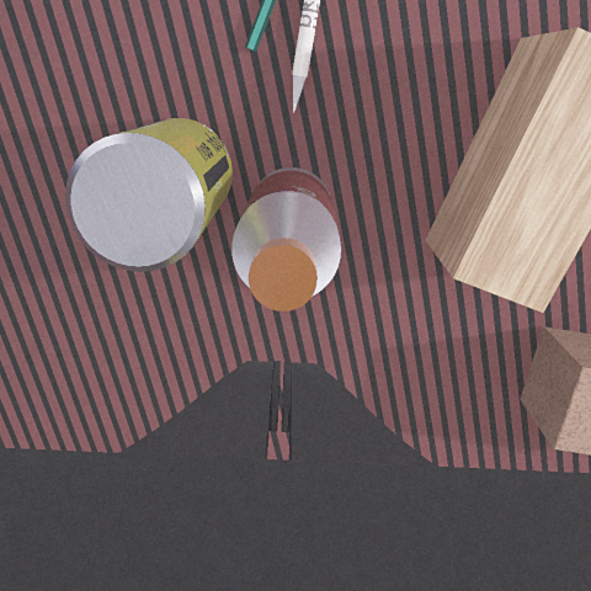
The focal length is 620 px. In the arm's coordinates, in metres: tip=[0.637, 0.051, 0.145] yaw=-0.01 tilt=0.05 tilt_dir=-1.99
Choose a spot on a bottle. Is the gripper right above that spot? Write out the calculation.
Bottle: pixel (287, 239)
Spot straight below the gripper: (291, 256)
Error right in the picture: about -0.002 m
Error up in the picture: about 0.005 m
Picture right, in the arm's axes = (cos(yaw), sin(yaw)) = (cos(-0.01), sin(-0.01)) = (1.000, -0.010)
Picture up, in the arm's axes = (-sin(yaw), cos(yaw)) = (0.010, 1.000)
Move = error right * picture right + error up * picture up = -0.002 * (1.000, -0.010) + 0.005 * (0.010, 1.000) = (-0.002, 0.005) m
Goal = tip + move = (0.637, 0.051) + (-0.002, 0.005) = (0.635, 0.056) m
Length of the move = sqrt((-0.002)^2 + 0.005^2) = 0.005 m
Lined up (within 0.02 m)? 0.005 < 0.02, so yes
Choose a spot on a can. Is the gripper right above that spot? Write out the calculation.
Can: pixel (148, 192)
Spot straight below the gripper: (291, 256)
Error right in the picture: about -0.067 m
Error up in the picture: about 0.019 m
Picture right, in the arm's axes = (cos(yaw), sin(yaw)) = (cos(-0.01), sin(-0.01)) = (1.000, -0.010)
Picture up, in the arm's axes = (-sin(yaw), cos(yaw)) = (0.010, 1.000)
Move = error right * picture right + error up * picture up = -0.067 * (1.000, -0.010) + 0.019 * (0.010, 1.000) = (-0.067, 0.020) m
Goal = tip + move = (0.637, 0.051) + (-0.067, 0.020) = (0.570, 0.071) m
Length of the move = sqrt((-0.067)^2 + 0.020^2) = 0.070 m
Lined up (within 0.02 m)? 0.070 >= 0.02, so no
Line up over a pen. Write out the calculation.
Pen: pixel (304, 47)
Spot straight below the gripper: (291, 256)
Error right in the picture: about 0.001 m
Error up in the picture: about 0.090 m
Picture right, in the arm's axes = (cos(yaw), sin(yaw)) = (cos(-0.01), sin(-0.01)) = (1.000, -0.010)
Picture up, in the arm's axes = (-sin(yaw), cos(yaw)) = (0.010, 1.000)
Move = error right * picture right + error up * picture up = 0.001 * (1.000, -0.010) + 0.090 * (0.010, 1.000) = (0.002, 0.090) m
Goal = tip + move = (0.637, 0.051) + (0.002, 0.090) = (0.639, 0.141) m
Length of the move = sqrt(0.002^2 + 0.090^2) = 0.090 m
Lined up before moving (within 0.02 m)? 0.090 >= 0.02, so no
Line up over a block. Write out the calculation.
Block: pixel (546, 163)
Spot straight below the gripper: (291, 256)
Error right in the picture: about 0.127 m
Error up in the picture: about 0.037 m
Picture right, in the arm's axes = (cos(yaw), sin(yaw)) = (cos(-0.01), sin(-0.01)) = (1.000, -0.010)
Picture up, in the arm's axes = (-sin(yaw), cos(yaw)) = (0.010, 1.000)
Move = error right * picture right + error up * picture up = 0.127 * (1.000, -0.010) + 0.037 * (0.010, 1.000) = (0.127, 0.036) m
Goal = tip + move = (0.637, 0.051) + (0.127, 0.036) = (0.764, 0.087) m
Length of the move = sqrt(0.127^2 + 0.036^2) = 0.132 m
Lined up before moving (within 0.02 m)? 0.132 >= 0.02, so no
